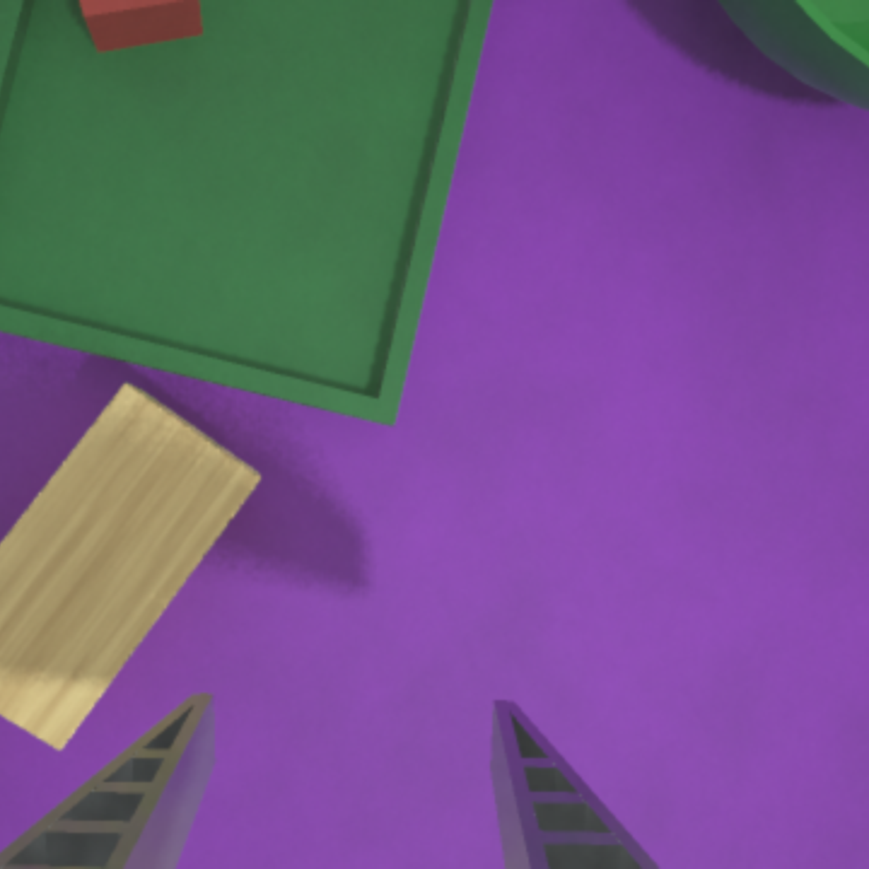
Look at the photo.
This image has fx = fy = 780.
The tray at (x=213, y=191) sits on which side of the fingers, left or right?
Hmm, left.
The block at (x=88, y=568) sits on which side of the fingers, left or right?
Hmm, left.
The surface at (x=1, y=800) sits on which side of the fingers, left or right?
Hmm, left.
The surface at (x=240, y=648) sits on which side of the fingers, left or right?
Hmm, left.
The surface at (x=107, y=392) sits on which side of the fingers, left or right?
Hmm, left.
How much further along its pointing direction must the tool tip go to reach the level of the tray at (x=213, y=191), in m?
About 0.075 m.
